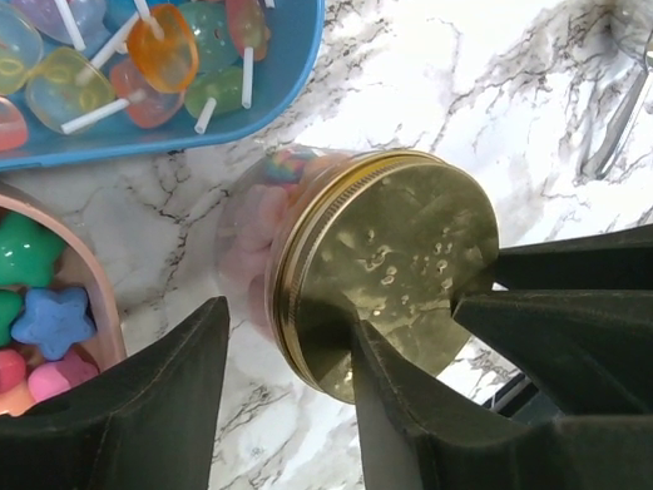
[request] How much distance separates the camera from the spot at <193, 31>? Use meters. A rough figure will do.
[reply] 0.15
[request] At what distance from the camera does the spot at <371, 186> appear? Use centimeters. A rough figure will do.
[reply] 14
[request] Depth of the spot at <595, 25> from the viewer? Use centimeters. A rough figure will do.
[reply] 29
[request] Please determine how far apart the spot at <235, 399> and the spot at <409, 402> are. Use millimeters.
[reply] 144
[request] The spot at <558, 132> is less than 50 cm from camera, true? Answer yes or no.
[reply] yes
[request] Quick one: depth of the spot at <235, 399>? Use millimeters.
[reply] 213
